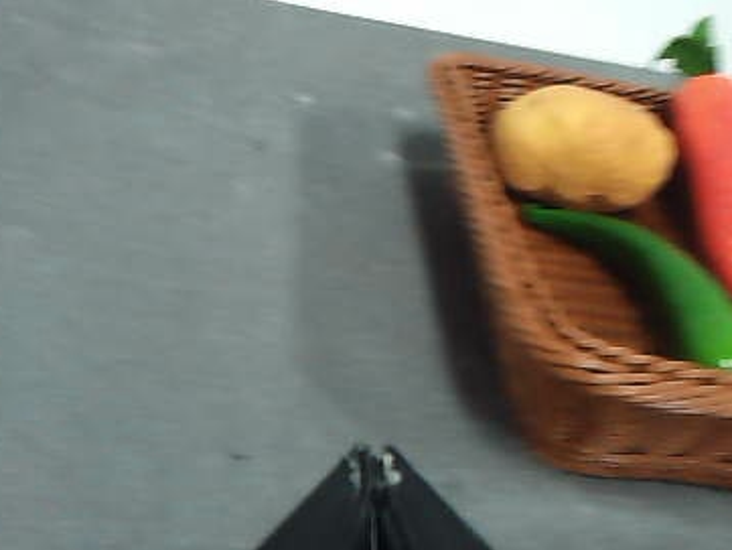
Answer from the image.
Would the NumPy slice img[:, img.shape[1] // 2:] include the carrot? yes
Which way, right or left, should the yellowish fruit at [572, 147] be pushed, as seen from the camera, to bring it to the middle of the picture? left
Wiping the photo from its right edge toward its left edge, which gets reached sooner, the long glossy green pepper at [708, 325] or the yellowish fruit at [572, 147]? the long glossy green pepper
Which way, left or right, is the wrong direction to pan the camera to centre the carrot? left
